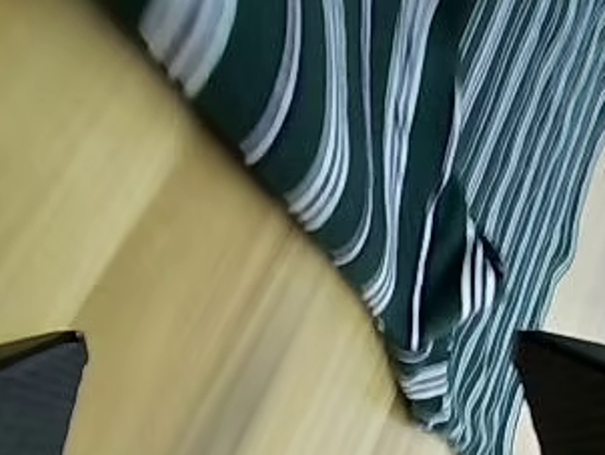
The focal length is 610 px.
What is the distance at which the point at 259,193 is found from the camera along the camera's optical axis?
0.488 feet

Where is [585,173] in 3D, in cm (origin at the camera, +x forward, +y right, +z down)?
(42.0, 19.3, -3.6)

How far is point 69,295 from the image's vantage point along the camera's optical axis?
0.358 feet

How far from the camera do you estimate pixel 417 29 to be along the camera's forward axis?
0.630ft

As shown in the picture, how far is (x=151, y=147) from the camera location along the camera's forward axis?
0.392 ft

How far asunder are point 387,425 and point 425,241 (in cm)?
7.6

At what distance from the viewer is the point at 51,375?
3.39 inches

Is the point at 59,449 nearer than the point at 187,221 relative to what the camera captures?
Yes

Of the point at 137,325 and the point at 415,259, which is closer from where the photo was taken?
the point at 137,325

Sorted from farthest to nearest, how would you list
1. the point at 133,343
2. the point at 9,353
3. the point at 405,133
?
the point at 405,133, the point at 133,343, the point at 9,353

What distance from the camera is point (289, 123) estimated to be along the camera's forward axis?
0.458ft

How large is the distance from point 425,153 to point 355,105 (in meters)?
0.054

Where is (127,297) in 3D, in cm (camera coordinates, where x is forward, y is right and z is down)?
(12.0, -3.5, 1.4)

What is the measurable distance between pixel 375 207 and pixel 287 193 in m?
0.041

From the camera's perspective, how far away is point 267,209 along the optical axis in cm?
15.3

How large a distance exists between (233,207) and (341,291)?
61 millimetres

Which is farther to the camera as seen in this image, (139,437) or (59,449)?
(139,437)

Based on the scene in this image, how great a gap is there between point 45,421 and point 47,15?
6.2cm

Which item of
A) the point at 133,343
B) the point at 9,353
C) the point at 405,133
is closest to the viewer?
the point at 9,353

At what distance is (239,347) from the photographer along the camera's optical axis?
15.1cm

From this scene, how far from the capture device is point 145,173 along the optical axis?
119 millimetres

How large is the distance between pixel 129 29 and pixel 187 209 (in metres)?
0.036

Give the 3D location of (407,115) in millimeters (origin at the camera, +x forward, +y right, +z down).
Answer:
(197, 33, -35)
